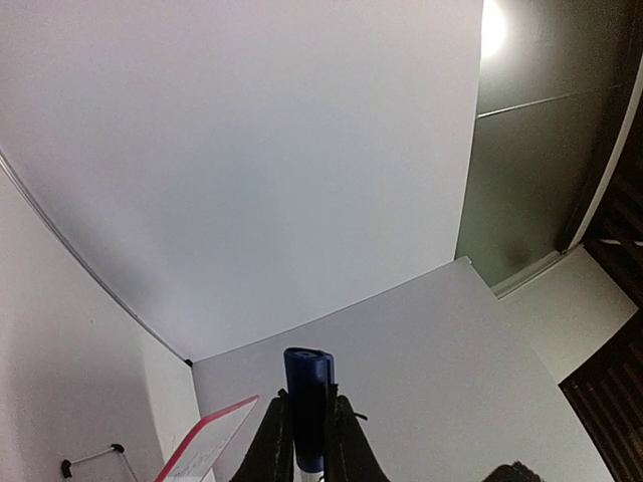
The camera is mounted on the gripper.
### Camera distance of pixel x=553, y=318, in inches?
Approximately 49.2 in.

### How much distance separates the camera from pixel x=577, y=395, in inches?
58.7 in, roughly.

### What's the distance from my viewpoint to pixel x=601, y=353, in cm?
Somewhere near 151.6 cm.

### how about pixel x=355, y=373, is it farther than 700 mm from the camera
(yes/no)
yes

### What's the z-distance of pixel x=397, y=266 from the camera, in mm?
The depth is 996 mm.

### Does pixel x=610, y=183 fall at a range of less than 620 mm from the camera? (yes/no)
no

